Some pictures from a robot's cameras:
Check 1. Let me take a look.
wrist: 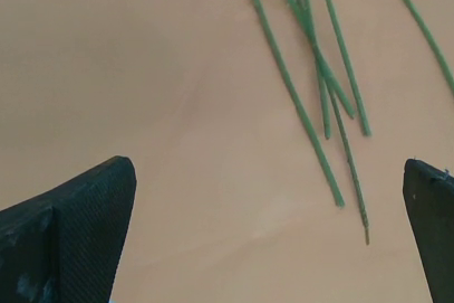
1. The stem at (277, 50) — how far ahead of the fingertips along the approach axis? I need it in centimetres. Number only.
20
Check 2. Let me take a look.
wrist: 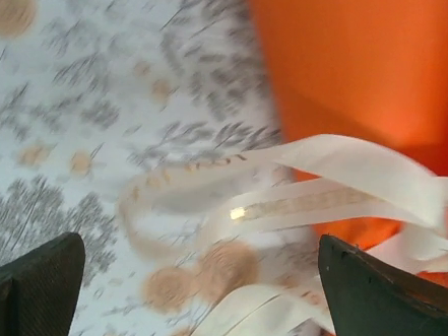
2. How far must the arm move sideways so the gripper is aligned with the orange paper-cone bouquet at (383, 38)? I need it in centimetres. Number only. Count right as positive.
+9
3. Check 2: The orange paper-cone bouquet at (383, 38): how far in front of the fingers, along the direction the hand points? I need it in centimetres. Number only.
11
